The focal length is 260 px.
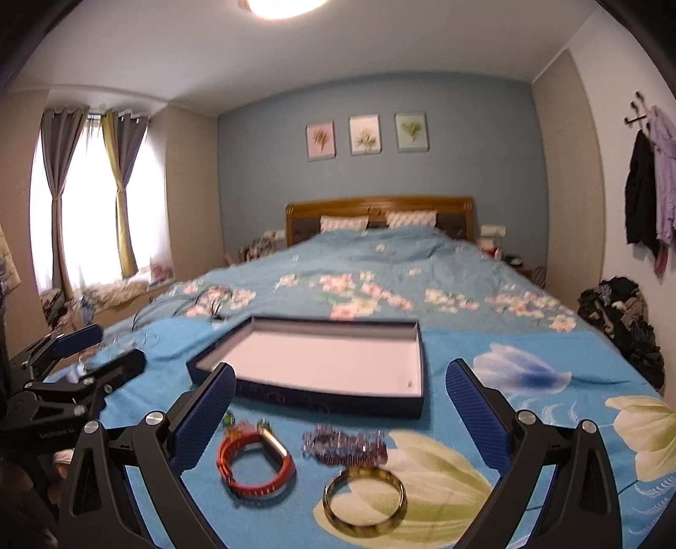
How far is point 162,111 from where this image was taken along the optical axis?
1.720m

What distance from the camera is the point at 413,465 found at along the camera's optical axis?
17.5 centimetres

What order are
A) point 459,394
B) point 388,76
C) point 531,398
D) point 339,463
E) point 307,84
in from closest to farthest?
point 459,394 → point 339,463 → point 531,398 → point 388,76 → point 307,84

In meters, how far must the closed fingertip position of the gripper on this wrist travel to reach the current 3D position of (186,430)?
0.082

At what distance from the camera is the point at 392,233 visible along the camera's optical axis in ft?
6.237

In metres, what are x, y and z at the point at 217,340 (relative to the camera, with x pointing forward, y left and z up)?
(0.367, 0.189, -0.074)

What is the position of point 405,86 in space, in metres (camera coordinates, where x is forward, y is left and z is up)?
(1.846, -0.637, 1.979)

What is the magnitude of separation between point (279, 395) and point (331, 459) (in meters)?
0.099

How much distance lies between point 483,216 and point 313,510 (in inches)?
98.98

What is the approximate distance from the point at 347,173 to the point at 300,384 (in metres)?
2.359

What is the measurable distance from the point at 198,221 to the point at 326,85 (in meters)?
2.012

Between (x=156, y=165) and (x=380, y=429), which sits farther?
(x=156, y=165)

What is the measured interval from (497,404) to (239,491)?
20.0cm

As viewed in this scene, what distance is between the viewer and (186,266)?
2393 millimetres

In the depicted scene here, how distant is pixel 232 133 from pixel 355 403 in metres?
3.240

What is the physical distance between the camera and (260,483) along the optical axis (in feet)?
0.549

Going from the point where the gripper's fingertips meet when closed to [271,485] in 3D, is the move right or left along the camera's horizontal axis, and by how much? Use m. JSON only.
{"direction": "left", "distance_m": 0.053}

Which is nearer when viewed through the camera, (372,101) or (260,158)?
(372,101)

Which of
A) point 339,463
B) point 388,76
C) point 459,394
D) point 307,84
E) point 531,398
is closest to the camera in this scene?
point 459,394

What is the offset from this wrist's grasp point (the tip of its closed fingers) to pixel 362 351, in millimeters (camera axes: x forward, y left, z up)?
(236, -32, -49)

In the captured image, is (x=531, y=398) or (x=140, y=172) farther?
(x=140, y=172)

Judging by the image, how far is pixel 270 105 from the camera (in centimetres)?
224.3

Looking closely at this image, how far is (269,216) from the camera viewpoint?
2659 millimetres

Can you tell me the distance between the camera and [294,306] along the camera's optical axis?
0.706 metres

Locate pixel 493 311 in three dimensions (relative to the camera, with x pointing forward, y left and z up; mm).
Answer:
(614, -418, -50)

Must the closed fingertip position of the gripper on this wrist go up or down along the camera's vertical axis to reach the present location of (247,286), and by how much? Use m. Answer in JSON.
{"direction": "up", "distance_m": 0.063}

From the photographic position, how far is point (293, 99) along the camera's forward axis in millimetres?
2162
